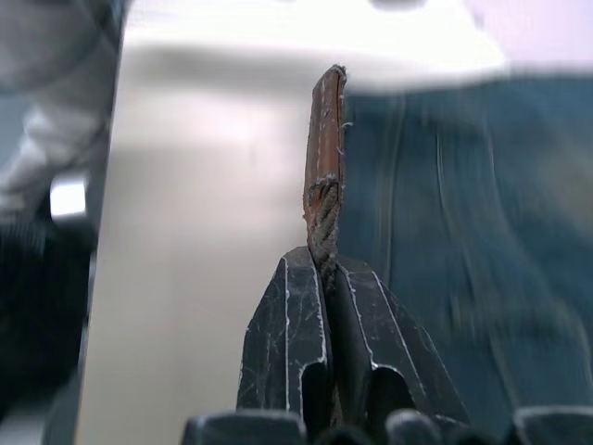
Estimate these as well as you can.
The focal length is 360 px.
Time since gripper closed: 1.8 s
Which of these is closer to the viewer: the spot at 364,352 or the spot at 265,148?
The spot at 364,352

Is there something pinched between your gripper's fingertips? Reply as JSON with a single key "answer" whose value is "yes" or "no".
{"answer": "yes"}

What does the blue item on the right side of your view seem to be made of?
Denim fabric

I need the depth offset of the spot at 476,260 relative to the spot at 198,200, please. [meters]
-0.037 m

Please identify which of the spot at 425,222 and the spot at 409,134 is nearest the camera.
The spot at 425,222

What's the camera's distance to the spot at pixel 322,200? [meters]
0.084 m

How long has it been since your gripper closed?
It has been 1.8 s since my gripper closed.

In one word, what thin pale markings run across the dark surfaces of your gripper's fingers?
Scratches

